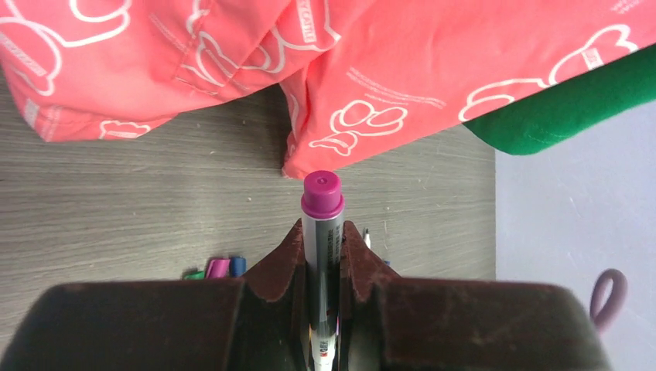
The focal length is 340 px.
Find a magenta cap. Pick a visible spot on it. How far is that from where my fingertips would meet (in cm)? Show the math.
Where the fingertips would meet: pixel (322, 227), depth ≈ 14.9 cm
Magenta cap: pixel (322, 200), depth ≈ 8.9 cm
Ahead = object depth - fingertip depth = 8.9 - 14.9 = -6.0 cm
Right of the fingertips ≈ 0.1 cm
Down from the fingertips ≈ -1.4 cm
Distance = √(ahead² + right² + down²) = √((-6.0)² + 0.1² + (-1.4)²) = 6.2 cm
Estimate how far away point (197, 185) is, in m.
0.28
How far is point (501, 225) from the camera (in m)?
0.71
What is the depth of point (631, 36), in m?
0.11
